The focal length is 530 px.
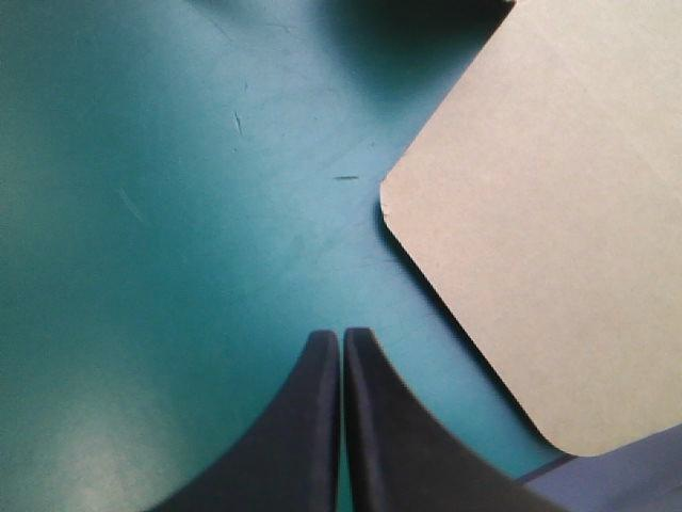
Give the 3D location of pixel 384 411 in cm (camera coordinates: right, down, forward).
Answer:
(0.7, 2.8, 8.2)

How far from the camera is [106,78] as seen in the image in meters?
0.227

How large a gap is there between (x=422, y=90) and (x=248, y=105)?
2.97 inches

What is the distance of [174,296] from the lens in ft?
0.689

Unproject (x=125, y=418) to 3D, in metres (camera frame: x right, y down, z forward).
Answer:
(-0.080, 0.071, 0.201)

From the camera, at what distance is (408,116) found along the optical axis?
0.746 ft

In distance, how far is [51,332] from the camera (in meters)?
0.206

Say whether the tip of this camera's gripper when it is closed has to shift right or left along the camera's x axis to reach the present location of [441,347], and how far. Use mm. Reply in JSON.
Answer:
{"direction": "right", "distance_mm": 40}

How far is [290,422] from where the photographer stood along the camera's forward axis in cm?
7.9

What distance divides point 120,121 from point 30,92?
40 millimetres

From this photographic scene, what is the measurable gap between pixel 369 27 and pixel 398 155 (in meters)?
0.061

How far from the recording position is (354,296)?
212 millimetres

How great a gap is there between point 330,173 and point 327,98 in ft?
0.110

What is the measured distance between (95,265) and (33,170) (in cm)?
4.8

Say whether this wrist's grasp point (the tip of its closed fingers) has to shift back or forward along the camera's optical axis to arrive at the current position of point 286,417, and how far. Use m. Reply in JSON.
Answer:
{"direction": "back", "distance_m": 0.039}

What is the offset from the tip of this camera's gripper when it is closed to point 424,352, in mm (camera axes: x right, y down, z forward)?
(33, 17, 88)

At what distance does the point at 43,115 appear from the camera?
0.223 metres

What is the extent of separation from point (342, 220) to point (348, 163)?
2.5 cm

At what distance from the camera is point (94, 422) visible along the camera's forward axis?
0.200m

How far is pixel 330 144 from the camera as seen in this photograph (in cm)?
22.4

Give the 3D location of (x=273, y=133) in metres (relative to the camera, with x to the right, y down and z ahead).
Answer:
(-0.027, -0.041, 0.224)

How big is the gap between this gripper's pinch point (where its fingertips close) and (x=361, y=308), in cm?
9.1
